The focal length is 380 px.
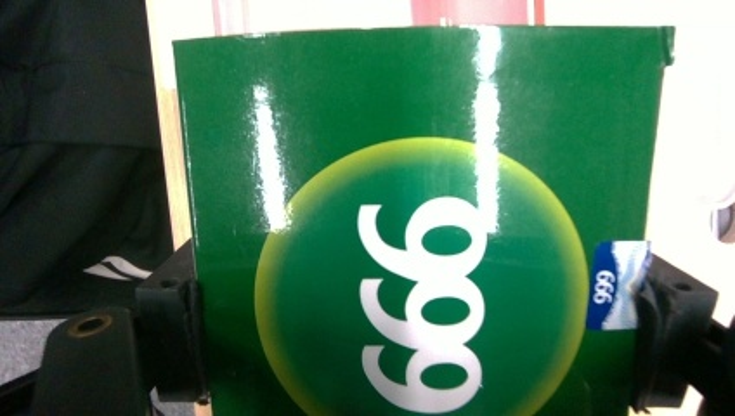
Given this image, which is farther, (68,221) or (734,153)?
(734,153)

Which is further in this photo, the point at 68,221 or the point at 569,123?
the point at 68,221

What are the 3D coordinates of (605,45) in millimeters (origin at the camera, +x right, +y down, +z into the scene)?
(36, -25, 57)

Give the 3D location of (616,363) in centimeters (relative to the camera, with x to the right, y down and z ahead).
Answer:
(4.6, 2.9, 6.9)

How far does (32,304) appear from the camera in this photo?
0.425m

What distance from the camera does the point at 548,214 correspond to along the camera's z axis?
0.204 feet

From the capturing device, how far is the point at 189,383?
6.9 cm

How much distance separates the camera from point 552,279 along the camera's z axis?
2.55 inches

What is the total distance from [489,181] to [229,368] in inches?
2.29

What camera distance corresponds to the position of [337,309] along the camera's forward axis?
6.6cm

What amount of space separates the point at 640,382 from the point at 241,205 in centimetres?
7.9

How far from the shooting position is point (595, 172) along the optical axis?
0.061 m

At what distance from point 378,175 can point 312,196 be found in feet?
0.037

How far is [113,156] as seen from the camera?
0.927 ft

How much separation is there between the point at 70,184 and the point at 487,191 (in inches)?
12.92

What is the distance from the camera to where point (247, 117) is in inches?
2.37

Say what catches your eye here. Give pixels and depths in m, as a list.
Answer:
- green box (416, 252): 0.063 m
